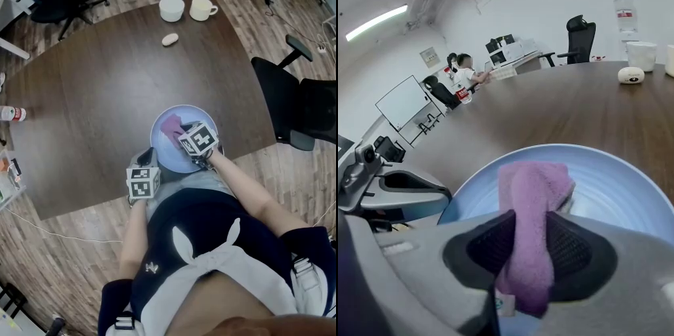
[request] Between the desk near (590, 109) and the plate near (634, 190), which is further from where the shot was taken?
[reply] The desk.
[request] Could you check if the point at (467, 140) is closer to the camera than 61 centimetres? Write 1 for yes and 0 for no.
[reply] 1
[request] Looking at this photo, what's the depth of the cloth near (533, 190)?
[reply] Around 11 centimetres.
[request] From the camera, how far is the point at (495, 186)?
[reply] Around 17 centimetres.
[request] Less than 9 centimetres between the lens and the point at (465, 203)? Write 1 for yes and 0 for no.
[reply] 0
